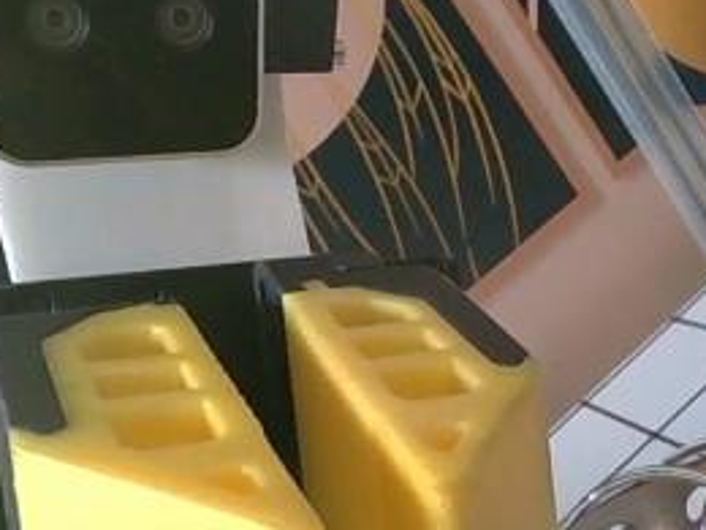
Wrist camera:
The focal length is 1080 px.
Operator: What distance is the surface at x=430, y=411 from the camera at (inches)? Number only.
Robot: 4.9
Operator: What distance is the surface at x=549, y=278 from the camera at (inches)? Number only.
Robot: 34.2
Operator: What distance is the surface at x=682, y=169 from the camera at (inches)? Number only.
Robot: 34.3
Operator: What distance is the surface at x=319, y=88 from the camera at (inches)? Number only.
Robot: 31.5
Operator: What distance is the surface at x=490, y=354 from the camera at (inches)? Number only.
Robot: 5.5
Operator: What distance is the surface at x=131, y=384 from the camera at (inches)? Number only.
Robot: 5.1
